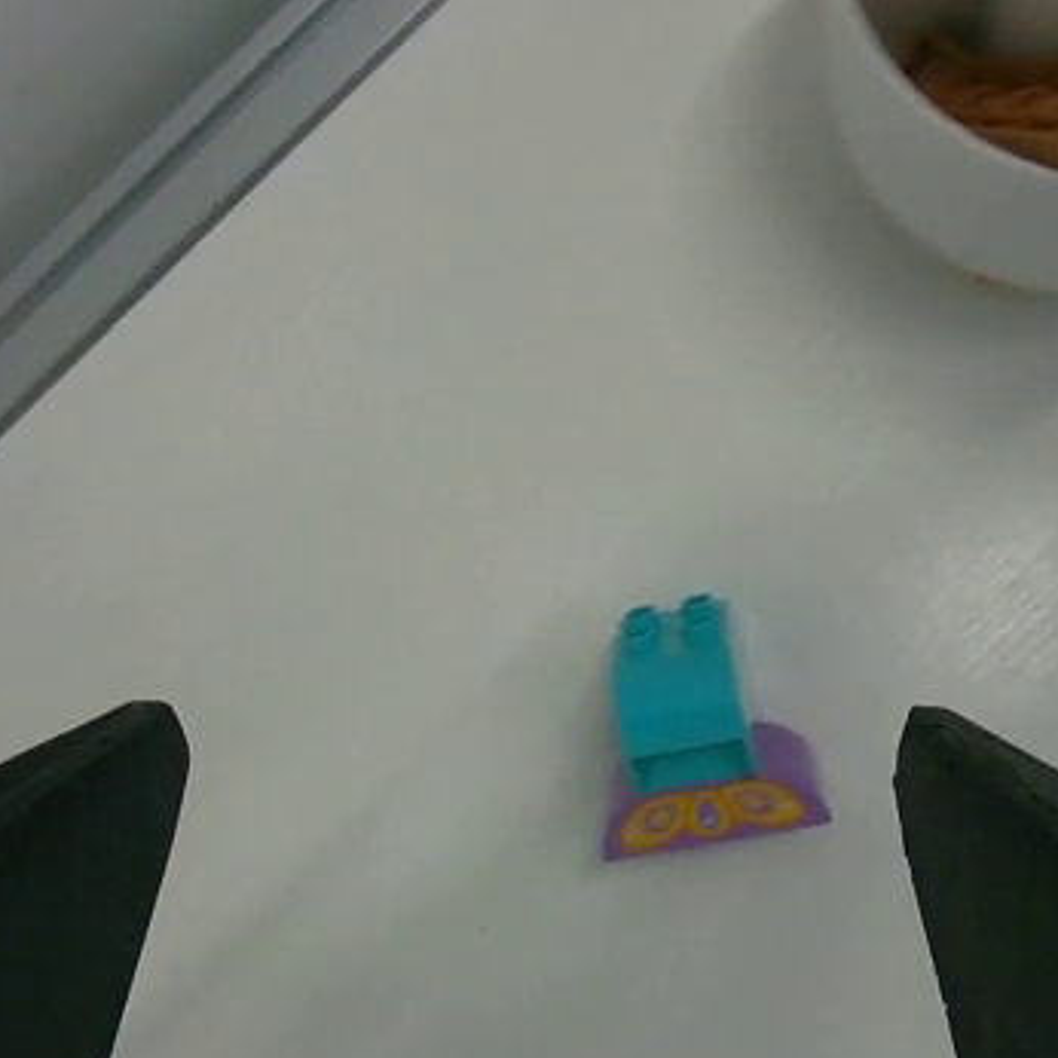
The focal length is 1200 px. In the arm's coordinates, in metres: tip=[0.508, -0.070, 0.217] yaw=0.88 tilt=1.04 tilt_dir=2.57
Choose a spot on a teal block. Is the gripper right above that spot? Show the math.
Teal block: pixel (677, 692)
Where the gripper would land: (681, 753)
Error right in the picture ≈ -0.001 m
Error up in the picture ≈ 0.016 m
Picture right, in the arm's axes = (cos(yaw), sin(yaw)) = (cos(0.88), sin(0.88)) = (0.637, 0.771)
Picture up, in the arm's axes = (-sin(yaw), cos(yaw)) = (-0.771, 0.637)
Move = error right × picture right + error up × picture up = -0.001 × (0.637, 0.771) + 0.016 × (-0.771, 0.637) = (-0.013, 0.009) m
Goal = tip + move = (0.508, -0.070) + (-0.013, 0.009) = (0.495, -0.061) m
Length of the move = √((-0.013)² + 0.009²) = 0.016 m
Lined up (within 0.02 m)? 0.016 < 0.02, so yes
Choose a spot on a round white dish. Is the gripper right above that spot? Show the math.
Round white dish: pixel (1001, 203)
Where the gripper would land: (681, 753)
Error right in the picture ≈ 0.081 m
Error up in the picture ≈ 0.129 m
Picture right, in the arm's axes = (cos(yaw), sin(yaw)) = (cos(0.88), sin(0.88)) = (0.637, 0.771)
Picture up, in the arm's axes = (-sin(yaw), cos(yaw)) = (-0.771, 0.637)
Move = error right × picture right + error up × picture up = 0.081 × (0.637, 0.771) + 0.129 × (-0.771, 0.637) = (-0.048, 0.145) m
Goal = tip + move = (0.508, -0.070) + (-0.048, 0.145) = (0.460, 0.075) m
Length of the move = √((-0.048)² + 0.145²) = 0.153 m
Lined up (within 0.02 m)? 0.153 ≥ 0.02, so no
